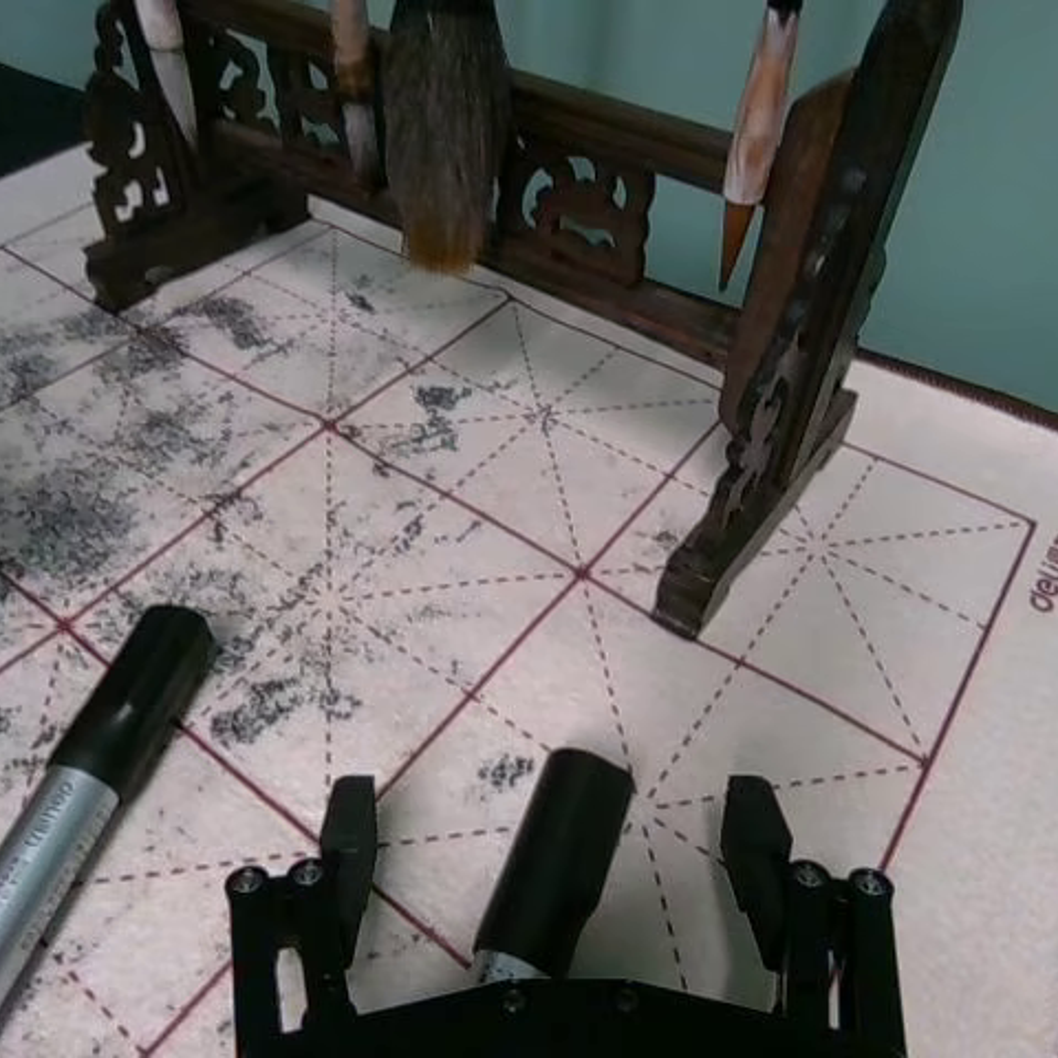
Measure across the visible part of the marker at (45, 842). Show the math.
Physical size ≈ 1.6 cm
Edges: (16, 824), (83, 865)
Size in the image = √((83 - 16)² + (865 - 824)²) = 79 px
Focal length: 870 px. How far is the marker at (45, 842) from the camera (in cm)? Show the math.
Depth = focal length × physical size / size in the image = 870 × 1.6 / 79 = 17.6 cm
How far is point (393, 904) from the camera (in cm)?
18.3
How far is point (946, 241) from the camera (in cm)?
29.2
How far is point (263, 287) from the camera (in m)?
0.344
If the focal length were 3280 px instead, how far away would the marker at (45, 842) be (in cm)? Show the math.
Depth = focal length × physical size / size in the image = 3280 × 1.6 / 79 = 66.4 cm
